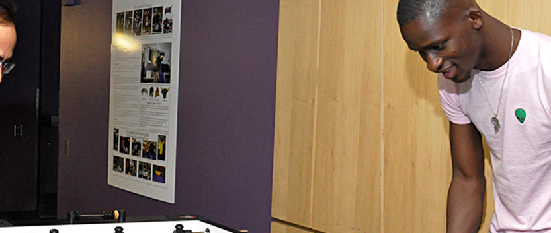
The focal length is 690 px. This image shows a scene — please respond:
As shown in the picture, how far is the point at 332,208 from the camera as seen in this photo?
10.1ft

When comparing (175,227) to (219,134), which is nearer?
(175,227)

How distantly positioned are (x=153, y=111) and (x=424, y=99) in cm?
226

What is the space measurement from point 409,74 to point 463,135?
49cm

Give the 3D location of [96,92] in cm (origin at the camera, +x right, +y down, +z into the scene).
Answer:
(-138, -19, 527)

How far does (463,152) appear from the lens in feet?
7.59

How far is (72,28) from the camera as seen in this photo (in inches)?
225

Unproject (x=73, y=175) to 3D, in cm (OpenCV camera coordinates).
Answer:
(-165, 48, 552)

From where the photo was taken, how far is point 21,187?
754 cm

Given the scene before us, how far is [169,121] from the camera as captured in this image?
171 inches

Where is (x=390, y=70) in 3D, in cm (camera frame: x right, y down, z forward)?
(45, -18, 281)

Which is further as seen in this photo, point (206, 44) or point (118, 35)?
point (118, 35)

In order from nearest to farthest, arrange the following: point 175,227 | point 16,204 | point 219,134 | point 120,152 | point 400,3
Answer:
1. point 400,3
2. point 175,227
3. point 219,134
4. point 120,152
5. point 16,204

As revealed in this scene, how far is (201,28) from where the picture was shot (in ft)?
13.4

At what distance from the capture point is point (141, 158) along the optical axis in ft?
15.0

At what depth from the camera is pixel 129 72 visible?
4742 millimetres

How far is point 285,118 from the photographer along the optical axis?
337 cm

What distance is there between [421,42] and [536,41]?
0.34 m

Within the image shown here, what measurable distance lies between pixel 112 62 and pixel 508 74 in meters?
3.48

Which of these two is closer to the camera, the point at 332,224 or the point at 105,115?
the point at 332,224

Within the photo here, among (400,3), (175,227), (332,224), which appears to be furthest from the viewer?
(332,224)

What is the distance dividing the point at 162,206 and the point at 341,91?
1.82 m

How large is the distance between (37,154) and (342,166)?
555 centimetres
